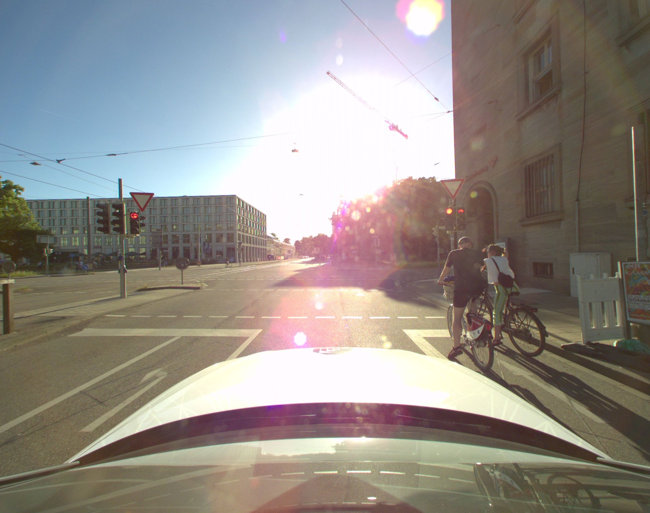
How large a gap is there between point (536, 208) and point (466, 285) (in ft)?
25.8

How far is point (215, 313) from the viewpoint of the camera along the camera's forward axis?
6846 mm

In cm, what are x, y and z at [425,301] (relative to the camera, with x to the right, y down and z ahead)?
(330, 158, 833)

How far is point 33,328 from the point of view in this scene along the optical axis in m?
5.13

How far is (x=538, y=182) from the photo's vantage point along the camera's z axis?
872 cm

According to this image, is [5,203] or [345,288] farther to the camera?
[5,203]

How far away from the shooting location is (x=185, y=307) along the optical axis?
24.8 ft

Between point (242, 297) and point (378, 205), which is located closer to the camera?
point (242, 297)

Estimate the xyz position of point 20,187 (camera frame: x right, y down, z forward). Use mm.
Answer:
(-53545, -11609, 42205)

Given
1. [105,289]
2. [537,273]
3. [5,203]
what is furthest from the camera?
[5,203]

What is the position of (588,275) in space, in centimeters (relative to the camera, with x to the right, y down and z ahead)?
(393, 30, 369)

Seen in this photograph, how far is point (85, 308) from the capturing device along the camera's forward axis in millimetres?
7268

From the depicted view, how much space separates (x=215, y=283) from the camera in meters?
14.3

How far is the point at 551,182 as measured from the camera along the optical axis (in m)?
8.19

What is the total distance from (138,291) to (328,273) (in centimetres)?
1331

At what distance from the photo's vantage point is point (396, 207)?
41105 millimetres

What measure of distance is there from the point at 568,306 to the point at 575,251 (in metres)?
2.47

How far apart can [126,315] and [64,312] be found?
1918 mm

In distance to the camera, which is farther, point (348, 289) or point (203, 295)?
point (348, 289)

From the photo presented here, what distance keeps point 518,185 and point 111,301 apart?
15590mm

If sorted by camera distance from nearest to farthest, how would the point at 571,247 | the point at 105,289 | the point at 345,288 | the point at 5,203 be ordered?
the point at 571,247
the point at 345,288
the point at 105,289
the point at 5,203

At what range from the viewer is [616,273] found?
365cm

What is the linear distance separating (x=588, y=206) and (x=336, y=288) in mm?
9137
